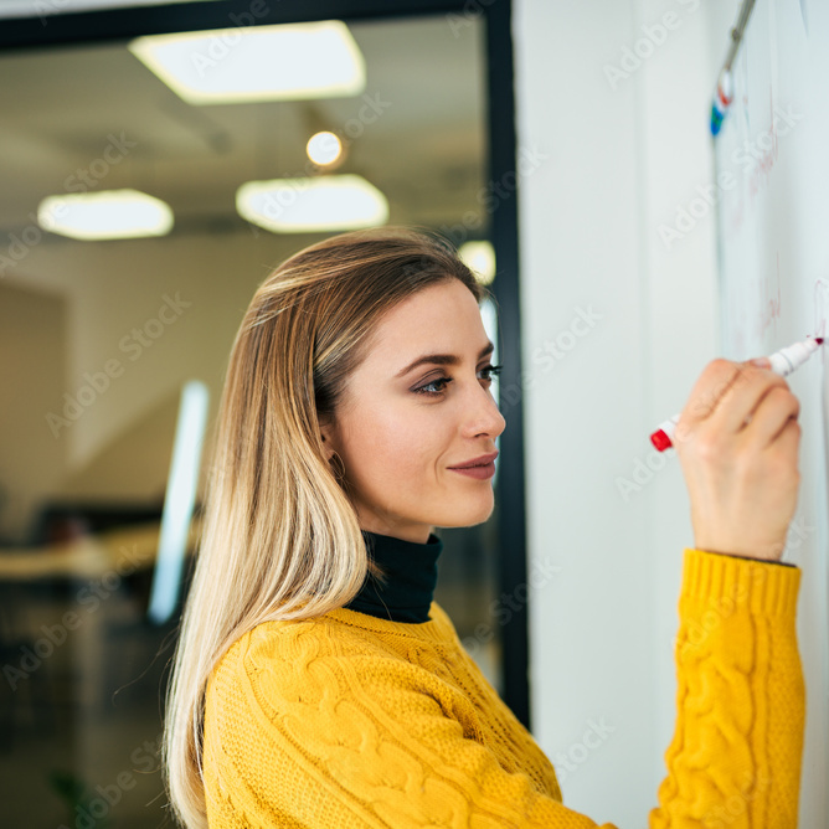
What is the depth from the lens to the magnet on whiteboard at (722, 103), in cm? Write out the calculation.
Opposite edges: (731, 71), (711, 135)
Physical size across the line of sight ≈ 10.2 cm
Size in pixels = √((731 − 711)² + (135 − 71)²) = 67 px
Focal length ≈ 840 px
Distance from the camera = focal length × physical size ÷ size in pixels = 840 × 10.2 ÷ 67 = 127.9 cm
